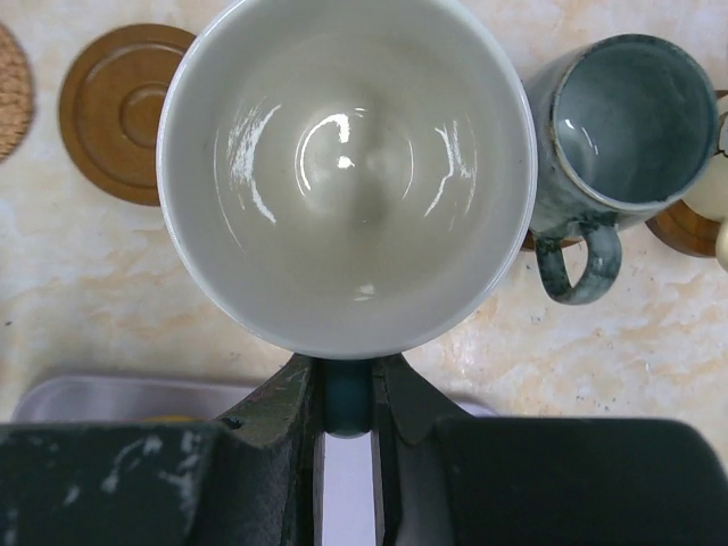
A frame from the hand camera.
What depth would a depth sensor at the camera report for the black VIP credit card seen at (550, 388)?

I don't see any black VIP credit card in this image.

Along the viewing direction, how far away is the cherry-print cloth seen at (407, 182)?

This image doesn't seem to have a cherry-print cloth in it.

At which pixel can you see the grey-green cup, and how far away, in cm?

(620, 125), 25.8 cm

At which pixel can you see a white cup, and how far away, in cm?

(347, 171), 13.9 cm

